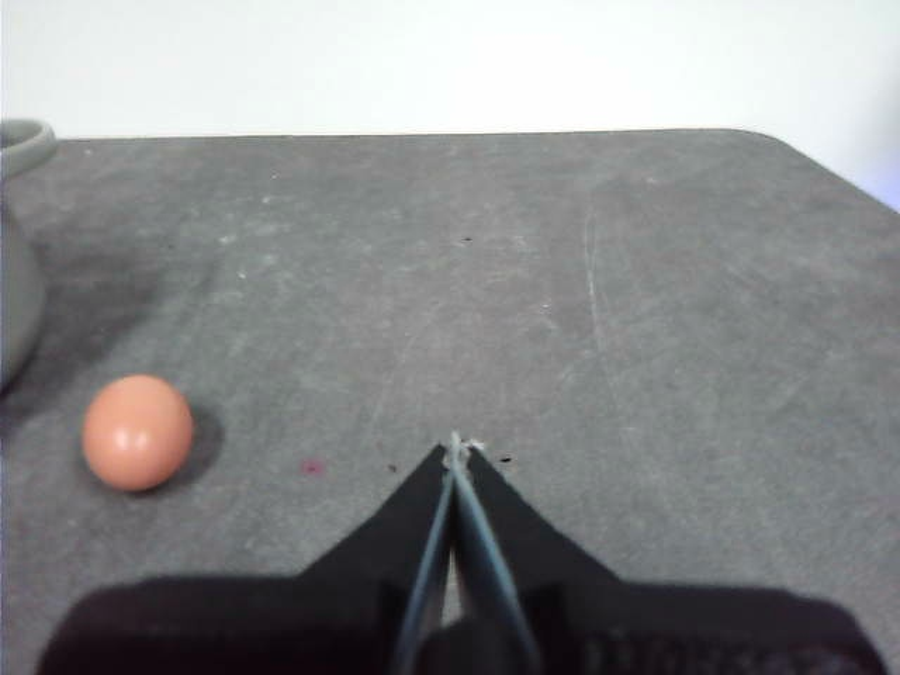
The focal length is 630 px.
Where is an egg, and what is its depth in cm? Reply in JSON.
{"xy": [138, 422], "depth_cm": 26.5}
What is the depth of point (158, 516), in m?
0.27
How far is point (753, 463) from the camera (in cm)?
29.5
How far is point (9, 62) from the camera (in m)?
0.65
